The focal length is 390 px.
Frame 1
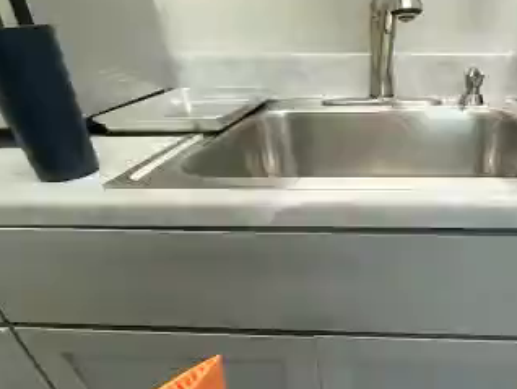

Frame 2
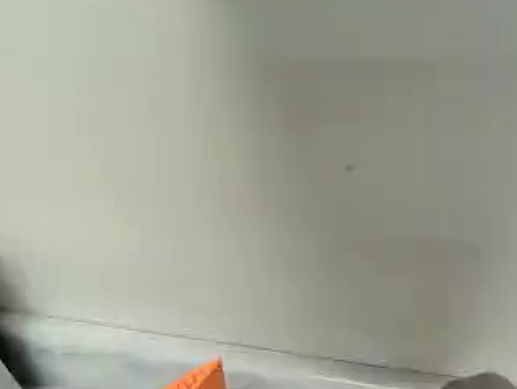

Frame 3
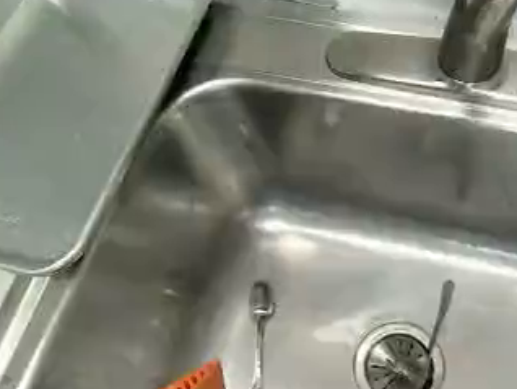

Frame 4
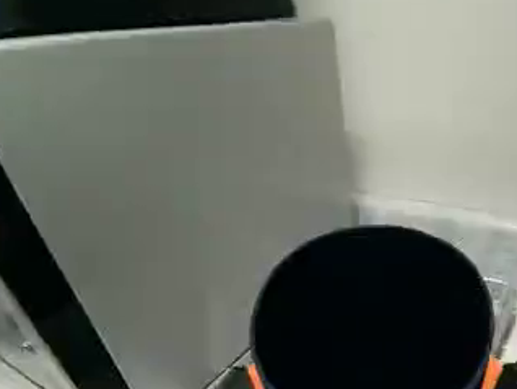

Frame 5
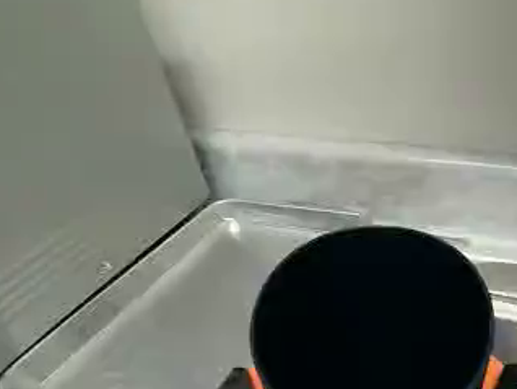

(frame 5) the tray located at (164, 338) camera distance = 38.8cm
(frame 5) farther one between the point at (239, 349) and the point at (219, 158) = the point at (219, 158)
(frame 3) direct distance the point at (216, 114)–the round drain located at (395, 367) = 33.6cm
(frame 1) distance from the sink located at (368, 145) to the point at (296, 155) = 15.0cm
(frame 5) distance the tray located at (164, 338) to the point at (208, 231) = 17.3cm
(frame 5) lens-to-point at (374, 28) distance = 41.2cm
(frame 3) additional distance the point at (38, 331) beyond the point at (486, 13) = 6.7cm
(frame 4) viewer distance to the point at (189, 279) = 34.8cm
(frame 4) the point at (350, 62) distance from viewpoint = 53.1cm
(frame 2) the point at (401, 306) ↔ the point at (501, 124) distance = 16.7cm
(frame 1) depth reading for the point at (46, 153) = 54.0cm
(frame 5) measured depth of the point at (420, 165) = 42.1cm
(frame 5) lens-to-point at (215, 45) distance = 52.4cm
